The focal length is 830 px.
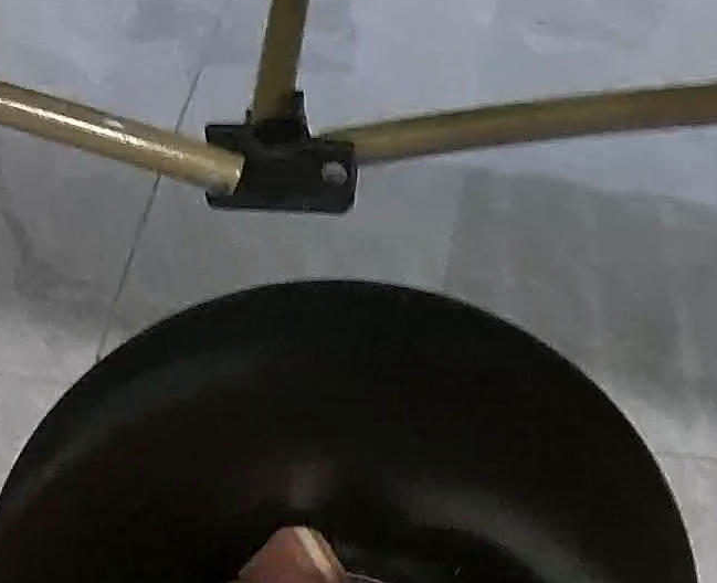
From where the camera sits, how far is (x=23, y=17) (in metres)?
0.847

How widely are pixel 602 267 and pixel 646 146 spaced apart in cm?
17.6

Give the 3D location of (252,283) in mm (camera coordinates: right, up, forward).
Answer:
(-81, 7, 633)

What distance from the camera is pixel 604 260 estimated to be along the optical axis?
2.189 ft

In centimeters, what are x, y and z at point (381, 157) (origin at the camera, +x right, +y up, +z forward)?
(0.7, 4.4, 26.6)

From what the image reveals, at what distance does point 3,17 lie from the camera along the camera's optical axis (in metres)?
0.851

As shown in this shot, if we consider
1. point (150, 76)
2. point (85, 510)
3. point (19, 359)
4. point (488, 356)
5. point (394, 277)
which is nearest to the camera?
point (85, 510)

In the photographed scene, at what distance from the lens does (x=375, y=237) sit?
66.5 cm

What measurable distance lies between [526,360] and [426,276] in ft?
1.196

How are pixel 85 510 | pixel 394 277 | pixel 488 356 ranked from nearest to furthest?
pixel 85 510 < pixel 488 356 < pixel 394 277

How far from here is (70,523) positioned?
0.839ft

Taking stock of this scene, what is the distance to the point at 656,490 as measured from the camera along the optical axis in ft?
0.809

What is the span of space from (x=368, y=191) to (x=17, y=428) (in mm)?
343

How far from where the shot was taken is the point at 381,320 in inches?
11.54

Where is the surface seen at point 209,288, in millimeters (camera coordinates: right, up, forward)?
(-114, 3, 626)

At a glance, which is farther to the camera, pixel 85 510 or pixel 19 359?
pixel 19 359

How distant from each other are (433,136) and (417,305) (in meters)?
0.061

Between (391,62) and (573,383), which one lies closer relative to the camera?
(573,383)

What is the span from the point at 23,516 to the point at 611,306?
0.510 m

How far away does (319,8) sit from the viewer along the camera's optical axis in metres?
0.863

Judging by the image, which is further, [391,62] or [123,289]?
[391,62]

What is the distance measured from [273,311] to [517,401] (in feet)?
0.304

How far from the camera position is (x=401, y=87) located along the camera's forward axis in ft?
2.570
